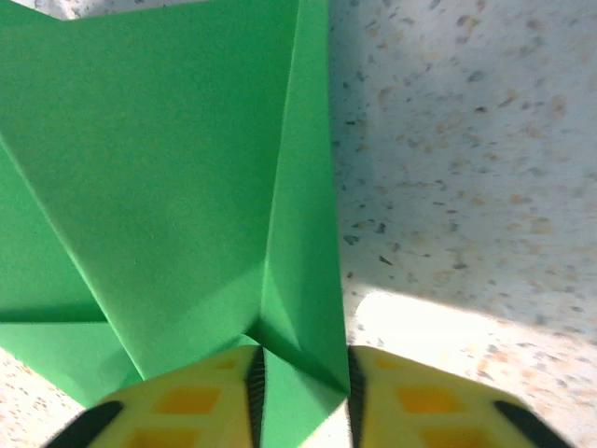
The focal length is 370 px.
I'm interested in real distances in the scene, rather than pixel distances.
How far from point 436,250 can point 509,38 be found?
5.6 cm

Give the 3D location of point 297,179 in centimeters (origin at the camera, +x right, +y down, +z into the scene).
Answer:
(-0.1, -1.3, 9.9)

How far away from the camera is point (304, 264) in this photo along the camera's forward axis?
0.099 m

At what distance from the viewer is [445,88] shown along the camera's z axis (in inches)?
3.65

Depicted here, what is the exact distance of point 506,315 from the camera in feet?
0.340

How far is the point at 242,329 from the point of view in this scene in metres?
0.114

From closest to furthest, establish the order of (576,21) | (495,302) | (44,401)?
(576,21)
(495,302)
(44,401)

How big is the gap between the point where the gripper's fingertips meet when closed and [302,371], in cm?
1.0

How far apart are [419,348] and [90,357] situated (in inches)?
4.61

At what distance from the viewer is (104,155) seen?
0.307 feet

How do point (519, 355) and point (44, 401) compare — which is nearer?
point (519, 355)

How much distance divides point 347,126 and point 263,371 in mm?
70

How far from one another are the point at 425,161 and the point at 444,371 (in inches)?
2.12

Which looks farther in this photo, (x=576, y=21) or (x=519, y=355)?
(x=519, y=355)

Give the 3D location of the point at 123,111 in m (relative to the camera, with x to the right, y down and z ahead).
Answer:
(-0.045, -0.029, 0.092)

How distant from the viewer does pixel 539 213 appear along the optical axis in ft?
0.308

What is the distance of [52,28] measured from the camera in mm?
84

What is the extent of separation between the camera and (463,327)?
0.357 ft

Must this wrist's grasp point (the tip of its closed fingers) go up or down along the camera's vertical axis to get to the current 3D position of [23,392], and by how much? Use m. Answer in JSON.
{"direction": "down", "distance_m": 0.054}

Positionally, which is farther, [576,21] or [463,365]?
[463,365]

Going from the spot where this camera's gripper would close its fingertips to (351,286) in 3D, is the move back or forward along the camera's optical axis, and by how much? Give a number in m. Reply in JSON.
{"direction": "forward", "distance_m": 0.024}

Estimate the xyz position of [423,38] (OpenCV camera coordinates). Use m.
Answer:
(0.031, -0.048, 0.091)

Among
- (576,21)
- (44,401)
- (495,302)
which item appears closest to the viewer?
(576,21)

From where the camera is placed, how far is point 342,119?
0.103m

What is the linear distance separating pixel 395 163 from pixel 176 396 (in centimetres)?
7.8

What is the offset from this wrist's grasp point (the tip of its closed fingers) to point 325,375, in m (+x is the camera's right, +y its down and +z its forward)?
(0.005, 0.005, 0.004)

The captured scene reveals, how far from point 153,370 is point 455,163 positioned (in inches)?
4.22
